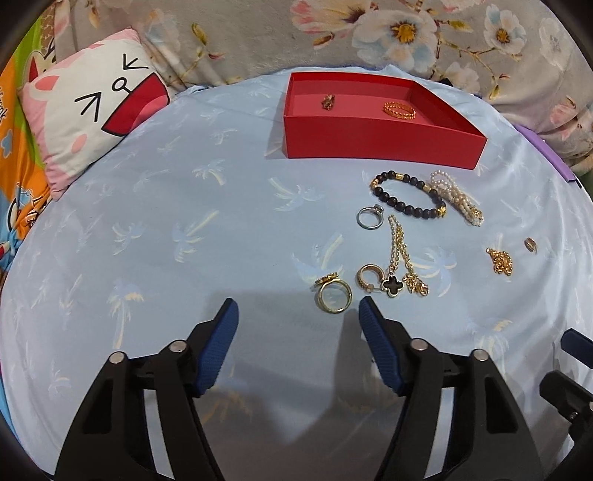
Query: How far is the spot at 263,127 from me, looking through this camera? Answer in a sentence.
Result: By my estimate, the spot at 263,127 is 11 inches from the camera.
Query: Estimate the distance from the camera to the red tray at pixel 381,142. Answer in a sentence.
Result: The red tray at pixel 381,142 lies at roughly 8 inches from the camera.
Query: Could you estimate how far the spot at 354,102 is from the camera? Answer in a sentence.
Result: The spot at 354,102 lies at roughly 13 inches from the camera.
Query: Camera-to-spot at 327,174 range? Answer in a sentence.
Result: The camera is separated from the spot at 327,174 by 8 inches.
Query: For this image, determine the depth of the spot at 194,244. Answer in a sentence.
Result: Relative to the camera, the spot at 194,244 sits at a depth of 6 inches.
Query: Tell me how far into the scene the spot at 276,133 sits, measured from the camera. Answer in a sentence.
Result: The estimated depth of the spot at 276,133 from the camera is 11 inches.
Query: What's the depth of the spot at 335,74 in this frame? Answer in a sentence.
Result: The spot at 335,74 has a depth from the camera of 13 inches.
